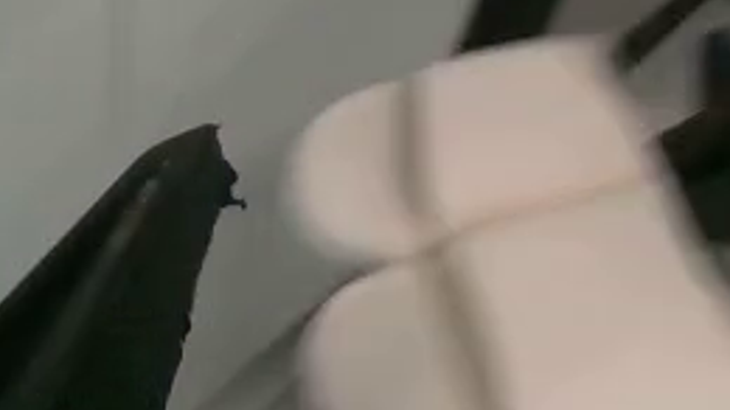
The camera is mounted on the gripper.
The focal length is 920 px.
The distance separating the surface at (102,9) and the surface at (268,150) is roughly 6.0 inches.
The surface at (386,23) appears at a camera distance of 20.0 inches.
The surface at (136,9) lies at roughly 13.4 inches from the camera.
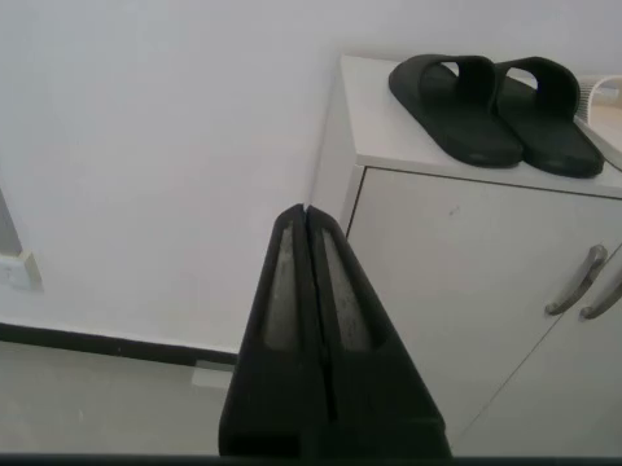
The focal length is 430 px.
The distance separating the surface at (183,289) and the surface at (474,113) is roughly 26.5 inches.
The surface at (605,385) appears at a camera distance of 23.4 inches.
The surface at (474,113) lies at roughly 17.3 inches from the camera.
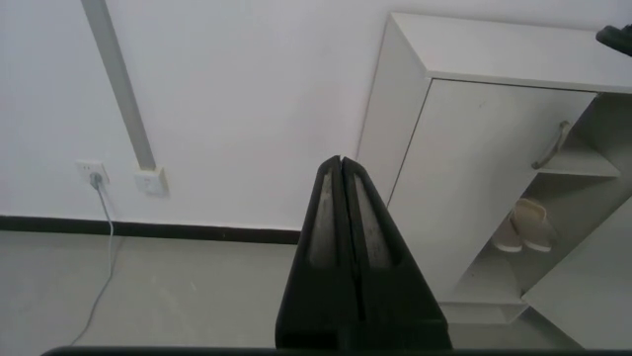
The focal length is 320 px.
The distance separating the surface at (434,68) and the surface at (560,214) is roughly 26.0 inches.
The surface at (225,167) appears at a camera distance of 36.5 inches.
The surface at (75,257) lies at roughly 40.4 inches from the camera.
